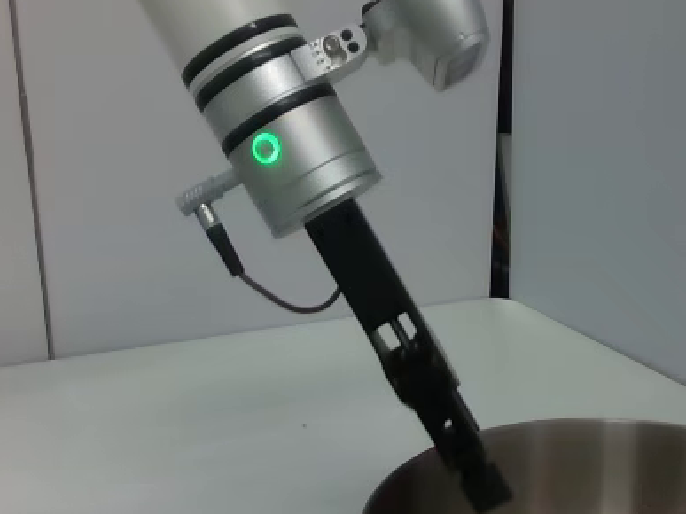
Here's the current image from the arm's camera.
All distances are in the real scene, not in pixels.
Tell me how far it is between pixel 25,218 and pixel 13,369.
approximately 4.6 in
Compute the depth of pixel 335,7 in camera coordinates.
approximately 34.2 in
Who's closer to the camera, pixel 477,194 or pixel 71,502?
pixel 71,502
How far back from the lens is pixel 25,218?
approximately 32.4 in
